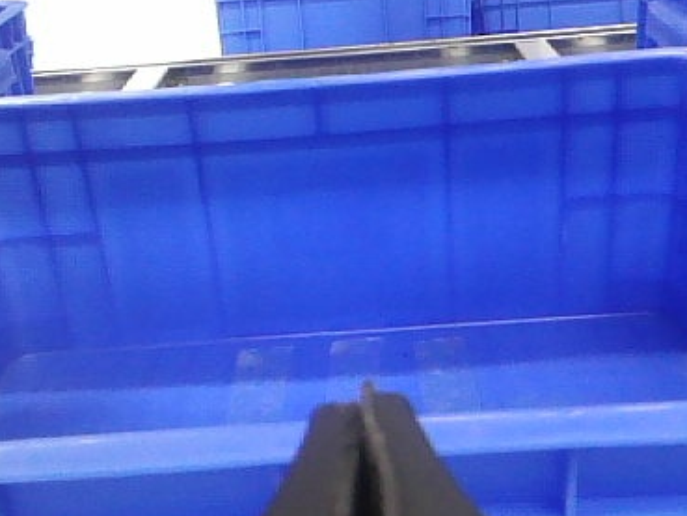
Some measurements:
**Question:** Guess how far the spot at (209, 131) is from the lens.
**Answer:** around 50.5 cm

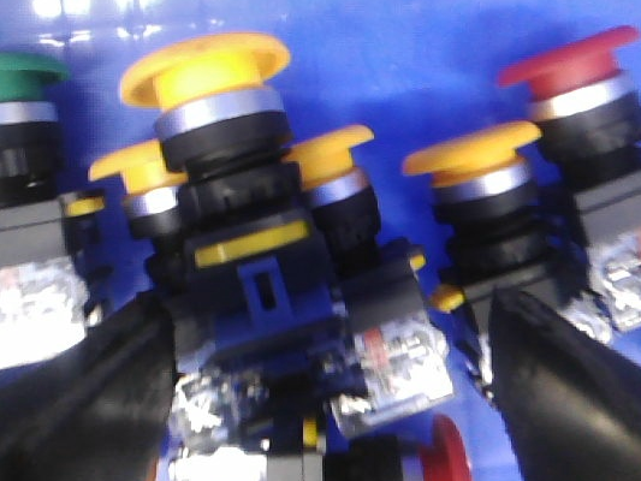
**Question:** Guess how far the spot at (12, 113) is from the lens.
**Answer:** around 14.8 cm

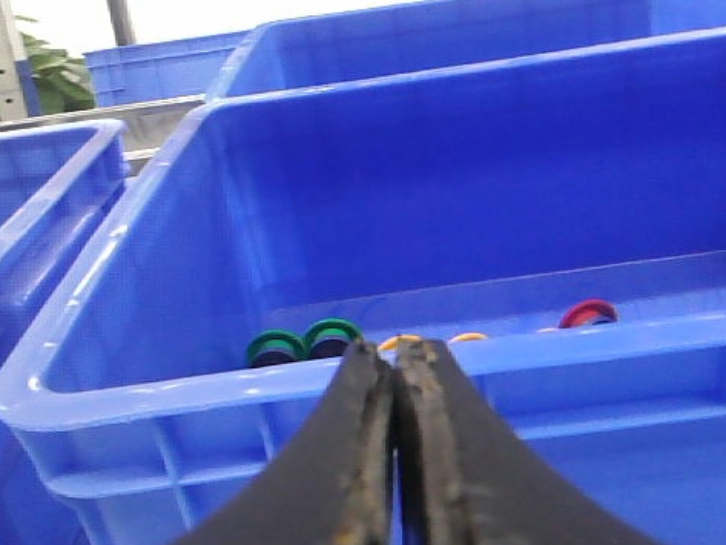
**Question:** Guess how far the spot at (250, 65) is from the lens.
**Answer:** around 65.6 cm

